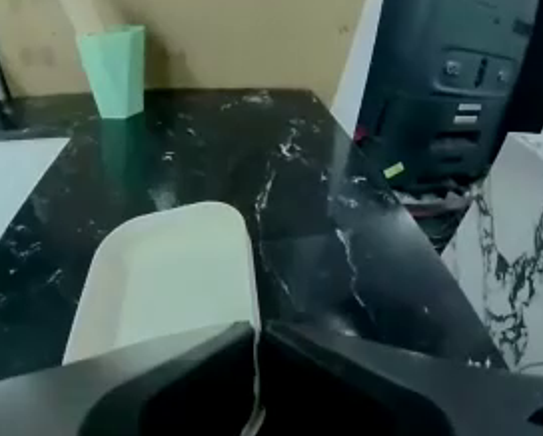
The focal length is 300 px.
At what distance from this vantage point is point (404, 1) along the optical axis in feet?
2.130

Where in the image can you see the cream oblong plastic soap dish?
[166,283]

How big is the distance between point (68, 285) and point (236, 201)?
12.5 cm

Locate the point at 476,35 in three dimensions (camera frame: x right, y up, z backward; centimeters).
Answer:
(57.2, 47.6, -64.6)

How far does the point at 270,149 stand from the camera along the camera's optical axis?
281 mm

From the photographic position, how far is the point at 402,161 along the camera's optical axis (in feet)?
2.983

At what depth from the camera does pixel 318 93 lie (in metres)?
0.426

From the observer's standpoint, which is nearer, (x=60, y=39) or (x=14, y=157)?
(x=14, y=157)

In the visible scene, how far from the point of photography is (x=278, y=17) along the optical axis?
1.053 feet

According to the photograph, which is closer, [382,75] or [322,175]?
[322,175]

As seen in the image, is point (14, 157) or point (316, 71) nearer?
point (14, 157)

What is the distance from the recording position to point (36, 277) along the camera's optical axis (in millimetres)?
153

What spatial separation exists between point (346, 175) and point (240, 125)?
0.128 meters

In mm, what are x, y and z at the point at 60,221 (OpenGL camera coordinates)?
(-148, -6, -187)

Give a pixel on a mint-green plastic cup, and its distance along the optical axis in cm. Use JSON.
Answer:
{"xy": [114, 75], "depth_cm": 26.0}

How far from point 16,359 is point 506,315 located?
726 mm

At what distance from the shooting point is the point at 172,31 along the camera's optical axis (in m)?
0.310

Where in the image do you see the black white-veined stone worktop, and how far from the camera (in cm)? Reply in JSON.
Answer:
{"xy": [300, 167], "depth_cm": 26.4}

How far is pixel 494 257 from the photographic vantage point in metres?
0.557

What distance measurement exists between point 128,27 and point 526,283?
2.465 ft
